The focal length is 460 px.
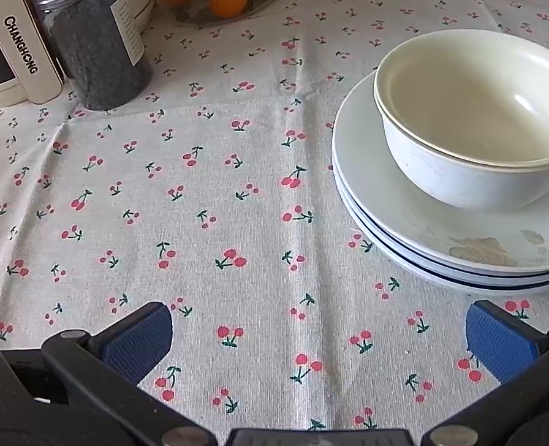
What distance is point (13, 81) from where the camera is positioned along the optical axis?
1.216 feet

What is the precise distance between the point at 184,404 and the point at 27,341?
0.368ft

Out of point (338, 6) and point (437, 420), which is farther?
point (338, 6)

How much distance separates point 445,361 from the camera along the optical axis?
0.204m

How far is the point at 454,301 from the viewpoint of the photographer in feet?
0.727

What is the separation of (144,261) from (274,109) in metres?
0.145

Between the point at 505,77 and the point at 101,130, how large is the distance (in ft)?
0.979

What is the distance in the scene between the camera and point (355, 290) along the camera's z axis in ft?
0.775

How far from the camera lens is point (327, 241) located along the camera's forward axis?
25.7 cm

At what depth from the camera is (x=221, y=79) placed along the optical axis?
36.2 cm

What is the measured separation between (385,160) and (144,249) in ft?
0.497

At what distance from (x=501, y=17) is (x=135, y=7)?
362mm

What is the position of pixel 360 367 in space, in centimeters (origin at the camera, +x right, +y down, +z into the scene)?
(4.0, 7.0, 21.0)

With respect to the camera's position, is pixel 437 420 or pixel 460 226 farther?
pixel 460 226

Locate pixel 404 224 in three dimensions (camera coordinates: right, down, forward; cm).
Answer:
(6.3, 0.1, 21.7)

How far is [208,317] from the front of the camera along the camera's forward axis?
0.787ft

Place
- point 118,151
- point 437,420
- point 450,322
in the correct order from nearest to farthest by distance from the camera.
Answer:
point 437,420, point 450,322, point 118,151

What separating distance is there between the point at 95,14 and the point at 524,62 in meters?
0.298

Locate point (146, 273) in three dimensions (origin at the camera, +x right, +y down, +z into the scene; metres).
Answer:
(-0.076, 0.030, 0.262)

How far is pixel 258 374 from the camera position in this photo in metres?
0.217

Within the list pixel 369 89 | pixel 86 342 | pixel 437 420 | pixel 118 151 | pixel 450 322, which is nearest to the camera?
pixel 86 342

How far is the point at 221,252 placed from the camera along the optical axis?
0.262m

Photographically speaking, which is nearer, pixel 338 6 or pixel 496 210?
pixel 496 210
